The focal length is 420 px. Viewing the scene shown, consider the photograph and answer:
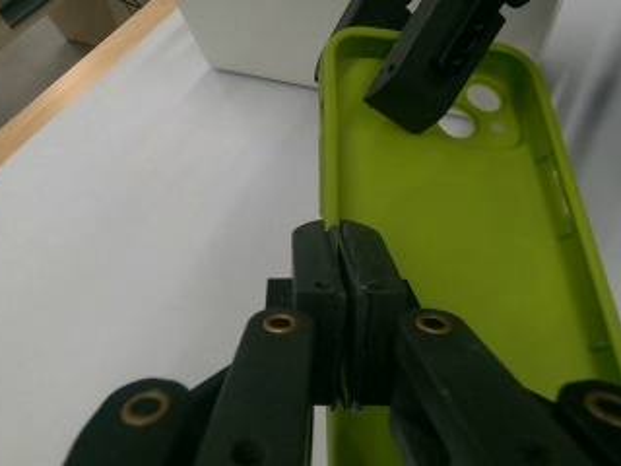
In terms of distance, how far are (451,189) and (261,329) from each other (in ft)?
0.239

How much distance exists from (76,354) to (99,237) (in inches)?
3.35

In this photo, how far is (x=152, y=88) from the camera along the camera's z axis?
0.385 meters

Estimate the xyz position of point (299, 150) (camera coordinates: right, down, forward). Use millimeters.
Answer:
(-8, -59, 301)

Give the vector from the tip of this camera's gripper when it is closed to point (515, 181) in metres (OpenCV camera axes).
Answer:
(0.054, -0.022, 0.009)

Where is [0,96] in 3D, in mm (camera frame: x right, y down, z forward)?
(-1293, -572, 1680)

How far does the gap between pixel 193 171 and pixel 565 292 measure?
0.262 m

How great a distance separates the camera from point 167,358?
0.232 meters

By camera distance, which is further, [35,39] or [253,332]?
[35,39]

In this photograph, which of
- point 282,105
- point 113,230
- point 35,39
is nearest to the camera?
point 113,230

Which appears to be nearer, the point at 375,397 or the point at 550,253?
the point at 375,397

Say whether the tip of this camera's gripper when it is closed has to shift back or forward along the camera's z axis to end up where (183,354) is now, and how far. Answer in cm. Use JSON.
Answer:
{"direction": "forward", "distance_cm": 11.7}

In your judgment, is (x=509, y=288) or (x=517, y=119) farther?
(x=517, y=119)

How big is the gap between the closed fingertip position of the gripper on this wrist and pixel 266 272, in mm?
141

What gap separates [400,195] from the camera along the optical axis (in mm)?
114

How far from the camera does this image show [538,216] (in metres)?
0.117

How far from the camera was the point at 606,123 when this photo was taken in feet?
0.862

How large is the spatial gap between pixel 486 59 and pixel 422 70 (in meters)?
0.054

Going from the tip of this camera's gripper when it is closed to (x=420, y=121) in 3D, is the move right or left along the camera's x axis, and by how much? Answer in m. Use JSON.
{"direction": "right", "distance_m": 0.027}

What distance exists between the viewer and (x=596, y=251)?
10.4 centimetres

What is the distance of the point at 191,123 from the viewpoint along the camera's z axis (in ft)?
1.128

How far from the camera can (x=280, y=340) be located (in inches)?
2.59

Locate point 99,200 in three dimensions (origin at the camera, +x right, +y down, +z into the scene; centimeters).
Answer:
(-16.1, -2.5, 31.3)

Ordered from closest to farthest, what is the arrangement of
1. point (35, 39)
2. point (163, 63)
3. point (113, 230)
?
1. point (113, 230)
2. point (163, 63)
3. point (35, 39)

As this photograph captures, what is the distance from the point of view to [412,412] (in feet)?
0.228
